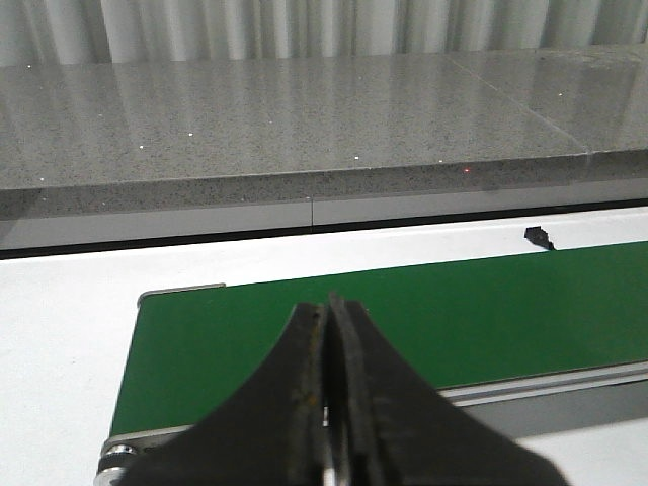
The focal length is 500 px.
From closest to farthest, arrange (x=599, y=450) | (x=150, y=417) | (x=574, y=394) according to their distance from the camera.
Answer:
(x=150, y=417), (x=599, y=450), (x=574, y=394)

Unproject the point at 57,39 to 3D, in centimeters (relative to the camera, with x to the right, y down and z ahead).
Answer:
(-57.7, -38.9, 107.9)

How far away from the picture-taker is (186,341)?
411 millimetres

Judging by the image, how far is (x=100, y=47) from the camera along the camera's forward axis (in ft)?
3.685

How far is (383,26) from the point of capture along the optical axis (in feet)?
3.738

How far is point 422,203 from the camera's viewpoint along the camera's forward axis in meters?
0.683

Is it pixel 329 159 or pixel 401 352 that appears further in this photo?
pixel 329 159

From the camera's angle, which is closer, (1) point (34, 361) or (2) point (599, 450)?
(2) point (599, 450)

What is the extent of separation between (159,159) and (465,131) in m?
0.436

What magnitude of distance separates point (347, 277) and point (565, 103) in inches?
22.72

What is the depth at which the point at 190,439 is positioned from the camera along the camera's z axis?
2.52 inches

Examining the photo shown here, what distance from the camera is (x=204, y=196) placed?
629mm

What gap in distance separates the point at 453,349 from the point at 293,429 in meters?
0.357

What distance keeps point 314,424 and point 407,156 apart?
1.996 feet

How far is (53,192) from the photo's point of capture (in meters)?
0.601

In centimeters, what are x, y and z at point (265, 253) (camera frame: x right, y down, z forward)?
(-7.6, 4.3, 64.1)

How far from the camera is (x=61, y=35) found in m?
1.076

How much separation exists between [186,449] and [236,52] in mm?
1165

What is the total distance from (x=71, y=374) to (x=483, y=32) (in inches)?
43.81

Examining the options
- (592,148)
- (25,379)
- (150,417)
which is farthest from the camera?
(592,148)

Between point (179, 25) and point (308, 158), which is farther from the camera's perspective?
point (179, 25)

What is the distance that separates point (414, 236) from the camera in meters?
0.670

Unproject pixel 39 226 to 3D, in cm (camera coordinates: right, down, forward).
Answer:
(-35.7, 0.7, 62.7)
